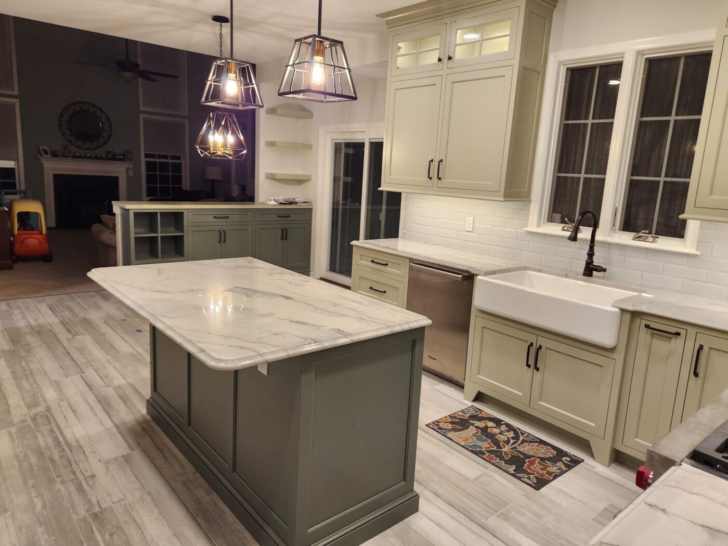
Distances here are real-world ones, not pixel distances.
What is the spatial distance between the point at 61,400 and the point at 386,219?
140 inches

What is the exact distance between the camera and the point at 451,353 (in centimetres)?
356

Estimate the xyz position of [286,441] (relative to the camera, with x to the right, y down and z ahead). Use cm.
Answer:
(-29, 62, 187)

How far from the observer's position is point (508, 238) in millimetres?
3785

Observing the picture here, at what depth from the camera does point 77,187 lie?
1034cm

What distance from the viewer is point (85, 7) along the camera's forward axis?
4223mm

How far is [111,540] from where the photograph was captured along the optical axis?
6.61 ft

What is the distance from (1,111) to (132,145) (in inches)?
89.6

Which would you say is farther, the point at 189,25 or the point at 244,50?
the point at 244,50

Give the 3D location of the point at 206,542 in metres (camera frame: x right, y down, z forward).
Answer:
(-0.63, 1.08, 2.04)

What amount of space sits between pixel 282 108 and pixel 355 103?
0.95 metres

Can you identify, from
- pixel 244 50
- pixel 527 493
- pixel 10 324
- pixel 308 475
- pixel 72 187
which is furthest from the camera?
pixel 72 187

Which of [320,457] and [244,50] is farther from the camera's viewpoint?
[244,50]

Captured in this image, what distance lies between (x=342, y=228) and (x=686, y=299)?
4.17 meters

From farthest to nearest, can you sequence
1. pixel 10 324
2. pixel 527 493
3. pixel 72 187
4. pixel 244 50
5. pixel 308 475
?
pixel 72 187
pixel 244 50
pixel 10 324
pixel 527 493
pixel 308 475

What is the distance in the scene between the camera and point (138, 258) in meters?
5.55

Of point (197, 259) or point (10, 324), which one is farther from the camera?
point (197, 259)

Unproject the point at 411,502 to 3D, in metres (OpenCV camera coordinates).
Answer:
(0.21, 1.02, 2.25)

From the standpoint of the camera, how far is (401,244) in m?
4.21

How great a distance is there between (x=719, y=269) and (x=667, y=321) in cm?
65

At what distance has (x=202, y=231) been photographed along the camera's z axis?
5.73 metres

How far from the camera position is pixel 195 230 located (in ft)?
18.6

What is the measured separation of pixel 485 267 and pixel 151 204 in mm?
3773
